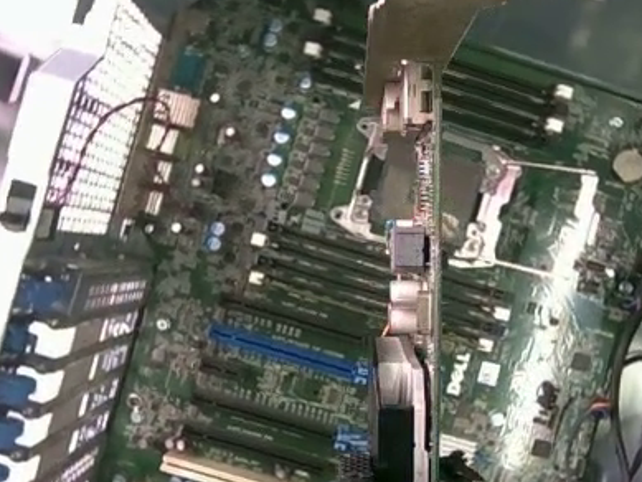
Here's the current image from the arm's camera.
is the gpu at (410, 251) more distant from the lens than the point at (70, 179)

No.

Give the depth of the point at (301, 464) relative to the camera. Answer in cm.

It's roughly 38.4 cm from the lens.

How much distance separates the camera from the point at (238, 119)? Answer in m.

About 0.399 m.

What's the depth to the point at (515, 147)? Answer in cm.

It's roughly 38.7 cm from the lens.

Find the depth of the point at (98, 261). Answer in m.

It's 0.329 m away.

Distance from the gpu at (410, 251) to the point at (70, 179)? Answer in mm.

194 mm

